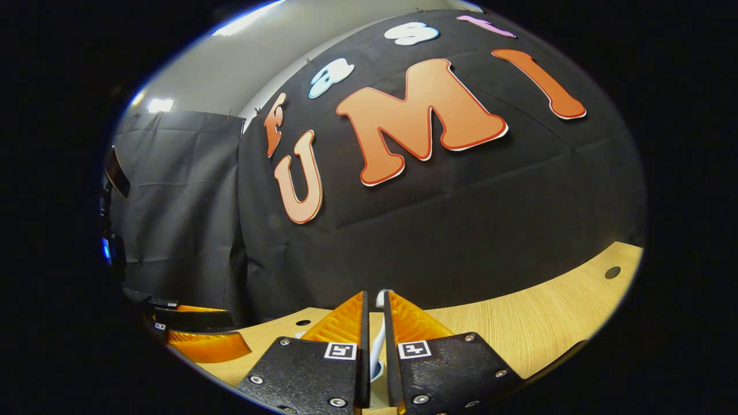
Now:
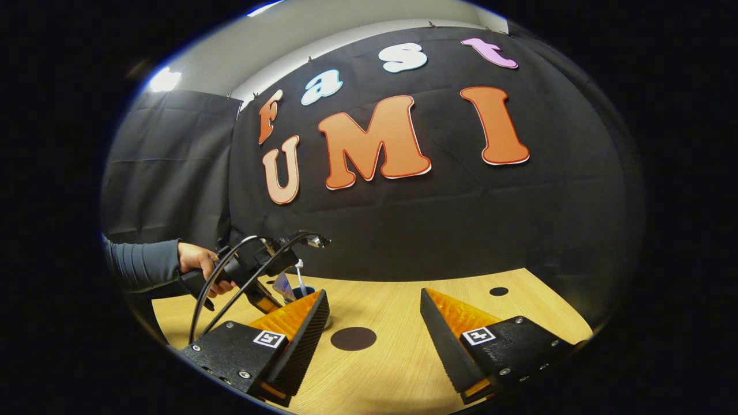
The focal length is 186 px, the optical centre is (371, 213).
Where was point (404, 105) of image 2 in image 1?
[441, 66]
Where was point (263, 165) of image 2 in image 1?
[276, 179]
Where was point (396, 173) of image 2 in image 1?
[466, 142]
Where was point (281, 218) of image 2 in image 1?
[306, 242]
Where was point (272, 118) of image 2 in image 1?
[278, 124]
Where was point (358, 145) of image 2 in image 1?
[398, 117]
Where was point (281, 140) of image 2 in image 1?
[292, 142]
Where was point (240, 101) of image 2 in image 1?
[242, 119]
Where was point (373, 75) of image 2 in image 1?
[388, 50]
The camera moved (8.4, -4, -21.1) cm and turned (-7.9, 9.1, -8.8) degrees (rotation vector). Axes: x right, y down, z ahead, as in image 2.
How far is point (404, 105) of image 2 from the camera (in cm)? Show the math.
Match in image 1: (441, 66)
Lens distortion: too large to triangulate
Depth by eye ≈ 46.0 cm
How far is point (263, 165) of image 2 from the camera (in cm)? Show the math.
Match in image 1: (276, 179)
Lens distortion: too large to triangulate
Depth by eye ≈ 77.8 cm
